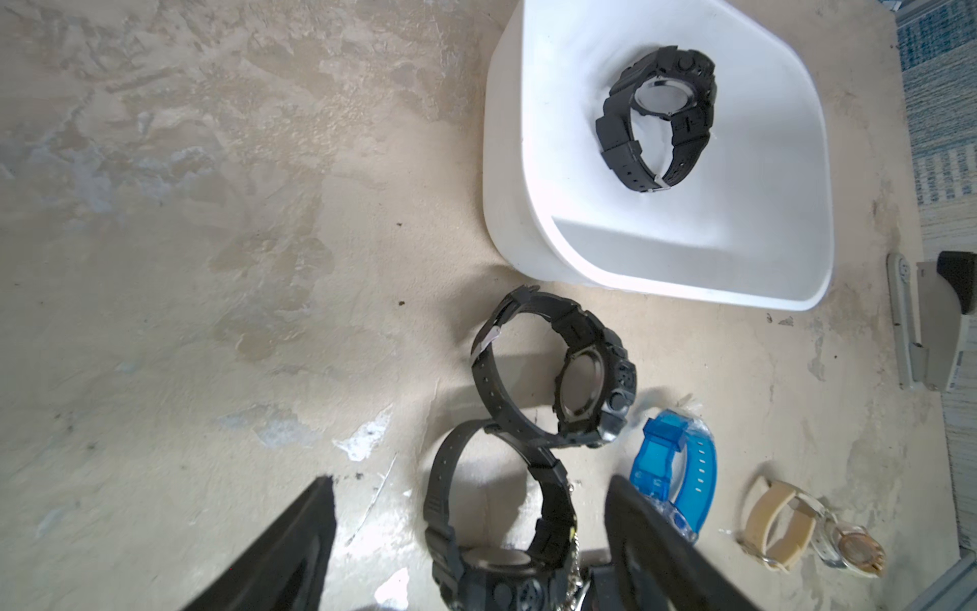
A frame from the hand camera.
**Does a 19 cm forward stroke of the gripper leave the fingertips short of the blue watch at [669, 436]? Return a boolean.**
false

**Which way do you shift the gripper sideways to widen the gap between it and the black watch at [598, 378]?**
left

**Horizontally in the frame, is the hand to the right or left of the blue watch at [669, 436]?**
left

